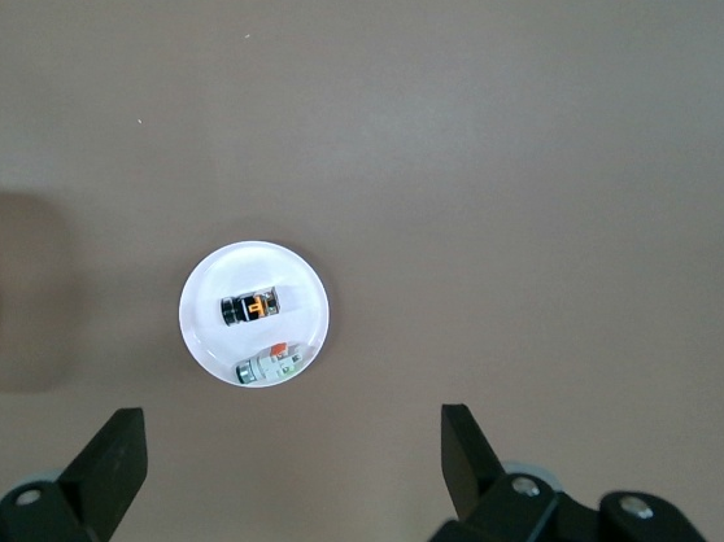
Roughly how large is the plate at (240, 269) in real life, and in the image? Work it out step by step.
Real size ~ 18.3 cm
Edges: (179, 314), (327, 314)
Size in the image = 327 - 179 = 148 px
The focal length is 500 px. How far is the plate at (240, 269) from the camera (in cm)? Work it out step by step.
Distance from the camera = focal length * real size / size in the image = 500 * 18.3 / 148 = 61.8 cm
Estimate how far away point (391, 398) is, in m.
0.65
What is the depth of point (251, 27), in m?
0.60
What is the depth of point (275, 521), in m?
0.66
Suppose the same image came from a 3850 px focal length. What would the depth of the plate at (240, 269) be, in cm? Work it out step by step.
Distance from the camera = focal length * real size / size in the image = 3850 * 18.3 / 148 = 476.0 cm
